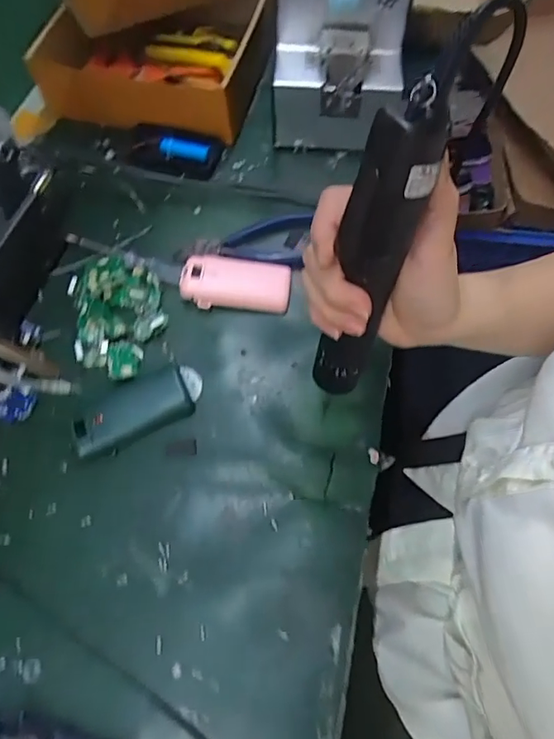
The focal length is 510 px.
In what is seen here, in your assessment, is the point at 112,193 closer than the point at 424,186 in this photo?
No

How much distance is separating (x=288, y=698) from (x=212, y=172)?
439 millimetres

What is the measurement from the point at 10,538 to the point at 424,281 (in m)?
0.330

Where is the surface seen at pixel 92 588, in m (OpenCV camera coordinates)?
(-0.123, 0.145, 0.368)

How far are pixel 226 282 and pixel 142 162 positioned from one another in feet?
0.533

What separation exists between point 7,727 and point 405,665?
277 mm

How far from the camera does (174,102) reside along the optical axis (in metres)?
0.506

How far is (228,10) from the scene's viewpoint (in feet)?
1.882

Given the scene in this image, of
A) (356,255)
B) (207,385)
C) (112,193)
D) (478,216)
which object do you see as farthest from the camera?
(478,216)

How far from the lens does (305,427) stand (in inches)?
15.96

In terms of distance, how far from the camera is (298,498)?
385 millimetres

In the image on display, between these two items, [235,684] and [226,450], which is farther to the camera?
[226,450]

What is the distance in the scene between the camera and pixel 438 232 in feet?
0.906

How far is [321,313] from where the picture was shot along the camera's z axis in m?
0.308

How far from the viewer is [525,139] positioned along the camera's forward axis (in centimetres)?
79.9

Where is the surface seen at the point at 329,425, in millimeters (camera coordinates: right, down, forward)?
(42, 42, 406)

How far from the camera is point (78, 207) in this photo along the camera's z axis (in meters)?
0.491

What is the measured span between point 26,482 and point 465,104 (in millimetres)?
1044

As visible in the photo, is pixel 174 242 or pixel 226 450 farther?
pixel 174 242

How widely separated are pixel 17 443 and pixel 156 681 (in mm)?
192

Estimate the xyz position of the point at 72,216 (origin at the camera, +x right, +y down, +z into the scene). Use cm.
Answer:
(-19.7, -15.0, 49.5)

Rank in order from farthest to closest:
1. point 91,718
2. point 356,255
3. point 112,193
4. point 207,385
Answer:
point 112,193 > point 207,385 > point 91,718 > point 356,255

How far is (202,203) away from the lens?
1.608ft
